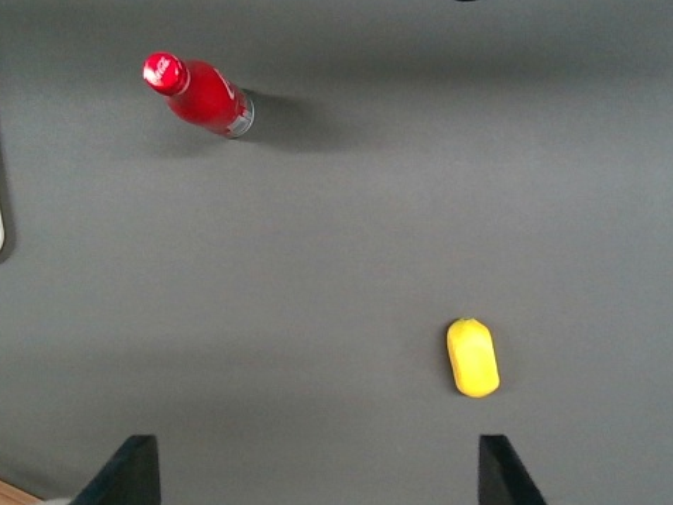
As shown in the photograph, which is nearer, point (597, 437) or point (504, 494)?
point (504, 494)

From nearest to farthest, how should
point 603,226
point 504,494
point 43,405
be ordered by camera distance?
1. point 504,494
2. point 603,226
3. point 43,405

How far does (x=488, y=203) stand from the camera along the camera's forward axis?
0.578 metres

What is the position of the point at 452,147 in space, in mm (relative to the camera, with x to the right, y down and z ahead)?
(119, -108, 572)

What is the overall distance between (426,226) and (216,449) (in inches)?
13.31

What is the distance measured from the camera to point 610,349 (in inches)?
23.51

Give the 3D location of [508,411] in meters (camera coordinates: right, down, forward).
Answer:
(0.188, 0.174, 0.609)

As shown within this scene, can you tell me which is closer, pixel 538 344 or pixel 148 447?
pixel 148 447

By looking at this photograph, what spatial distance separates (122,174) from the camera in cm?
58.3

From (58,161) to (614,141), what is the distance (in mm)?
569

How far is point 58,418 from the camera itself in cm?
62.7

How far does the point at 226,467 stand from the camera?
24.78 inches

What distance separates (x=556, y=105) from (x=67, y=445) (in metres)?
0.638

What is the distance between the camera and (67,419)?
62.6 centimetres

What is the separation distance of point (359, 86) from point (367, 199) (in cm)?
11.5

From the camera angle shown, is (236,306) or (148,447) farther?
(236,306)

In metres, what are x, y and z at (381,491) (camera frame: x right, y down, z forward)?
(0.051, 0.269, 0.628)

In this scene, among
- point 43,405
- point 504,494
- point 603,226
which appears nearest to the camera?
point 504,494

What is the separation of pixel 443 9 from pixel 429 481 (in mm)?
502

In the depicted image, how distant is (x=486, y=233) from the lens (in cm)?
58.2

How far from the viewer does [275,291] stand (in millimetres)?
597

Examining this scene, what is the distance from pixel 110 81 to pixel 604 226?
20.74 inches

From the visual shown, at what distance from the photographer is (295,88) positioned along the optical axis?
0.569 m
